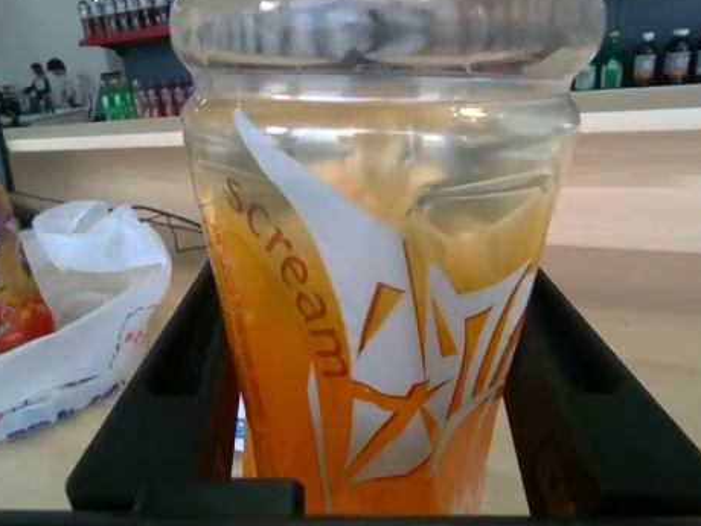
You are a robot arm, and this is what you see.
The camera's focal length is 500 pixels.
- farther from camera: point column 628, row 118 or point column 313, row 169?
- point column 628, row 118
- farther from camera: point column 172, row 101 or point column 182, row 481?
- point column 172, row 101
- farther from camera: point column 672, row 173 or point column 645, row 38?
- point column 645, row 38
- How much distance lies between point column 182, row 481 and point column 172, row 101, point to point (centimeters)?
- 239.5cm
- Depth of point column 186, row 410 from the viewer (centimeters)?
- 7.4cm
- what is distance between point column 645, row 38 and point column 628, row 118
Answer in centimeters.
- 153.7cm
